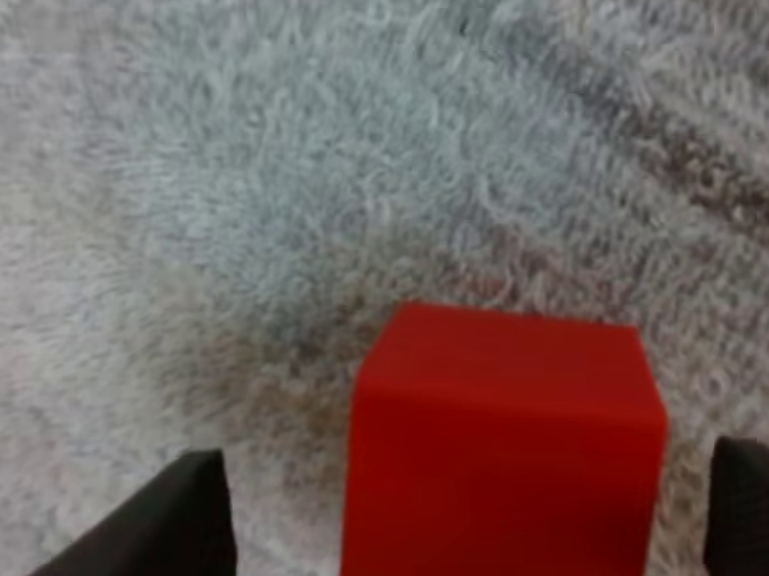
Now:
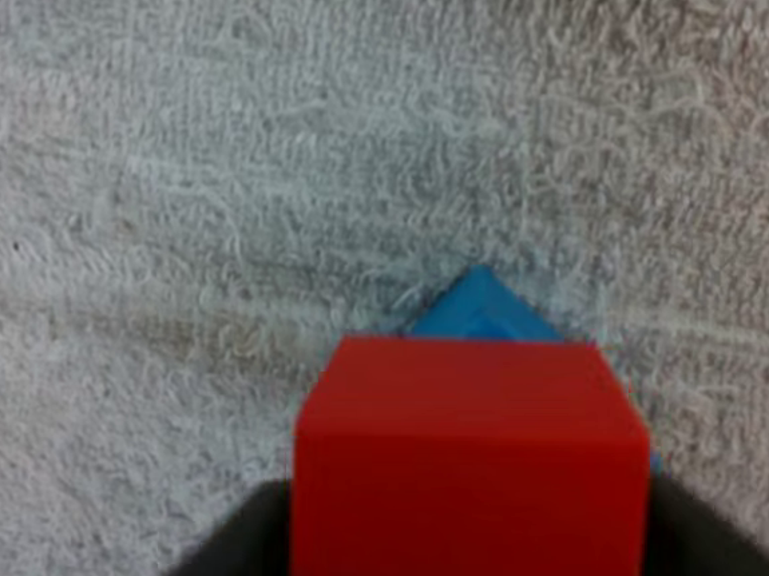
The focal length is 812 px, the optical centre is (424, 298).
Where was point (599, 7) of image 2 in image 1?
out of view
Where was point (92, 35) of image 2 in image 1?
out of view
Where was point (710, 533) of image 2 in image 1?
on the gripper
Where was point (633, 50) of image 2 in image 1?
out of view
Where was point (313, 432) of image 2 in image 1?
on the gripper
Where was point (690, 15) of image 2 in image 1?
out of view
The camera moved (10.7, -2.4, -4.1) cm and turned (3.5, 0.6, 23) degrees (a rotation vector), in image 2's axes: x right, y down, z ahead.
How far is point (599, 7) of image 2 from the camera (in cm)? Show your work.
Match in image 1: out of view, so can't triangulate
Estimated depth: about 14.4 cm
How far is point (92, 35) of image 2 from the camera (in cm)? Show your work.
Match in image 1: out of view, so can't triangulate
Estimated depth: about 14.8 cm
